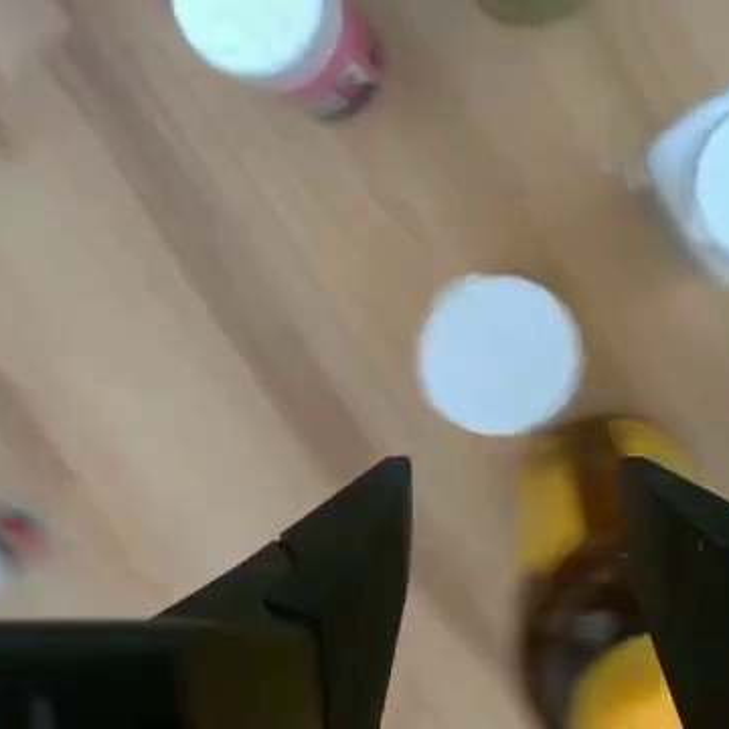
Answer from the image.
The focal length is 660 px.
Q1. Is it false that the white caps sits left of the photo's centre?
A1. Yes.

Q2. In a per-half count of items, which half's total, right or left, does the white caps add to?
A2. Right.

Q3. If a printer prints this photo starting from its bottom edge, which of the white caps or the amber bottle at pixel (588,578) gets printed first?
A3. The amber bottle.

